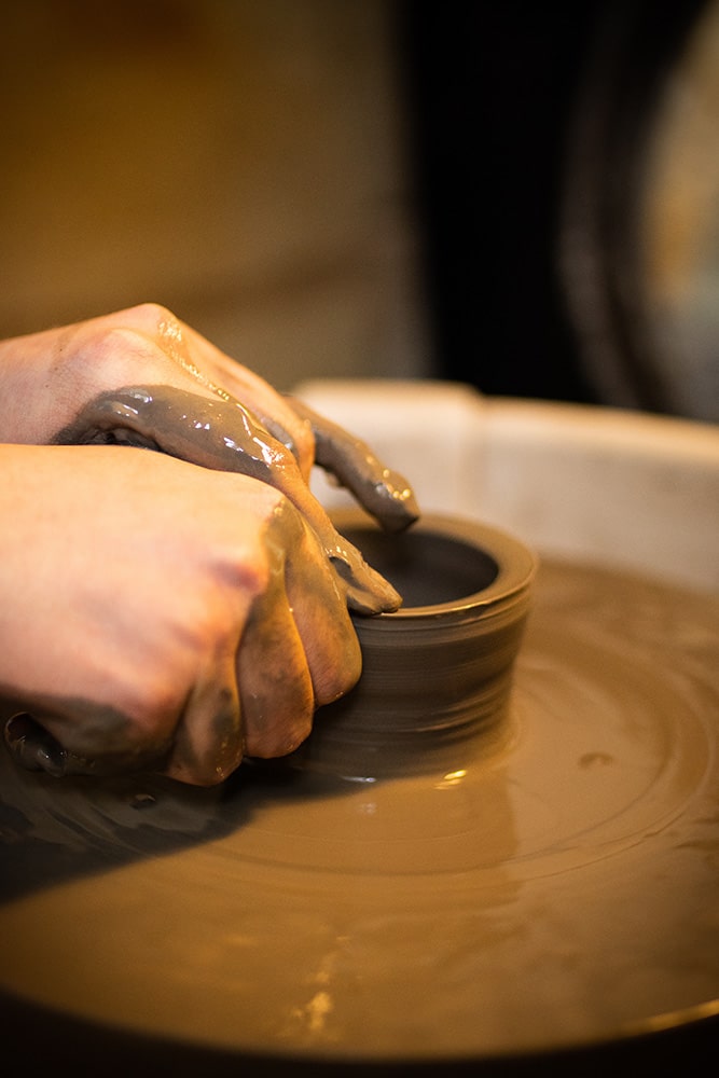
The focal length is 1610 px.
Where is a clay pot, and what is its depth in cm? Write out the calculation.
Position in the image: (429, 650)
Edges: (375, 775), (481, 525)
Size in the image = √((481 − 375)² + (775 − 525)²) = 272 px
Real size ≈ 11.0 cm
Depth = focal length × real size / size in the image = 1610 × 11.0 / 272 = 65.1 cm
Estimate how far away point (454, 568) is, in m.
0.728
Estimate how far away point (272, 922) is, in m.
0.571
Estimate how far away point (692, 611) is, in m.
0.834
